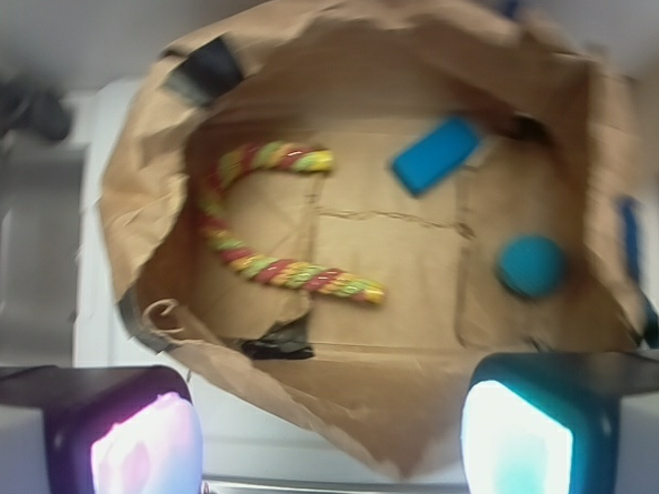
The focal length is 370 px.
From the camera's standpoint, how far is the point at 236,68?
6.66 inches

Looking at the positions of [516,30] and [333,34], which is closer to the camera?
[516,30]

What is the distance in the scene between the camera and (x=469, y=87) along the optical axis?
249 mm

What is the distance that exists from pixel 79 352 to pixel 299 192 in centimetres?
19.2

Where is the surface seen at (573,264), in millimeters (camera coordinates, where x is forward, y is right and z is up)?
(225, 153, -11)

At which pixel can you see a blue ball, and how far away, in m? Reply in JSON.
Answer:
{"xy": [532, 266], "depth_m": 0.229}

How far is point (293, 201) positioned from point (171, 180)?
0.105 meters

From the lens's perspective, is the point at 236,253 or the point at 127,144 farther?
the point at 236,253

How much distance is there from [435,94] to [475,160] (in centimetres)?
5.3

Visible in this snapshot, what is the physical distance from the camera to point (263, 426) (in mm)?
238

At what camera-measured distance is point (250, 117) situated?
0.260 metres

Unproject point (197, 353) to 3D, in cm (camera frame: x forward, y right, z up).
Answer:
(12.5, -4.6, -3.7)

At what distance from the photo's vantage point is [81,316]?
0.805ft

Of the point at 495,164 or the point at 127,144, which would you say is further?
the point at 495,164

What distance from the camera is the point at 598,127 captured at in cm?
15.7

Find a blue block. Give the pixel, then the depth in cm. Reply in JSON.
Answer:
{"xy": [436, 154], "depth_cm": 24.9}

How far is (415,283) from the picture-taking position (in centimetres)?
24.8

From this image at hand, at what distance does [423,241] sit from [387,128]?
85mm

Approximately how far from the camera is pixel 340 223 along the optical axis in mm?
253

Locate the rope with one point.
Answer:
(281, 271)
